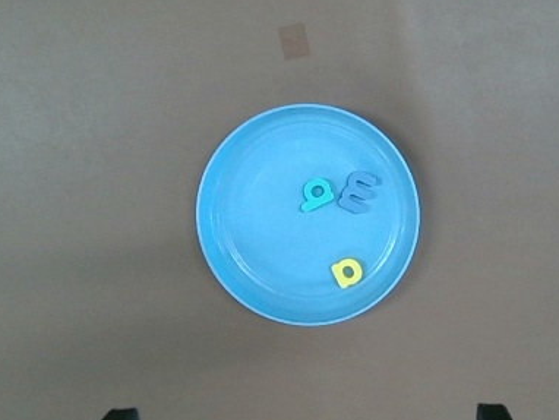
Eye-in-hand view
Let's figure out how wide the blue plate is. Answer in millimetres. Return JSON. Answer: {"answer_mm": 198}
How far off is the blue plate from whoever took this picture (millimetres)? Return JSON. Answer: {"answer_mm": 526}
